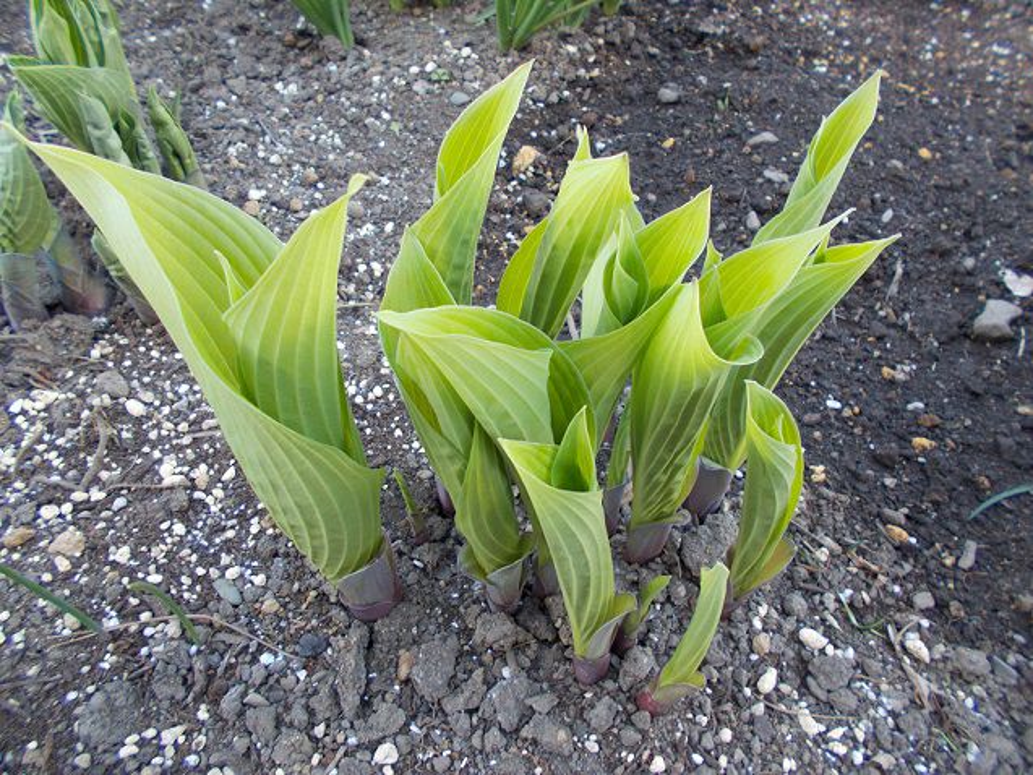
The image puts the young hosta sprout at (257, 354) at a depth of 38 centimeters.
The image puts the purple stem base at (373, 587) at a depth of 47 centimeters.
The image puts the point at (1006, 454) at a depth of 60 centimeters.
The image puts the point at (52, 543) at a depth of 52 centimeters.
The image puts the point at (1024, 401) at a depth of 62 centimeters.
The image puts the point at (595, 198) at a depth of 42 centimeters.
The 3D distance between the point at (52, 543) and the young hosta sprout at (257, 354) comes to 19 centimeters.
